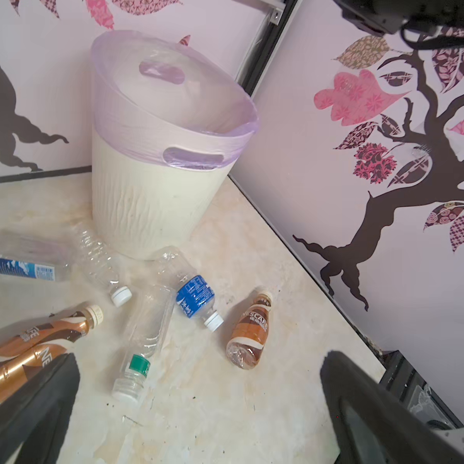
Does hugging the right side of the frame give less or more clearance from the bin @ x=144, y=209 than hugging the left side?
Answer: more
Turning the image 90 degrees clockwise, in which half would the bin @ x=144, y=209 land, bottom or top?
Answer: top
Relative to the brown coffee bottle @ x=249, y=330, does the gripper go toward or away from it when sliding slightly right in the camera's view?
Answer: toward
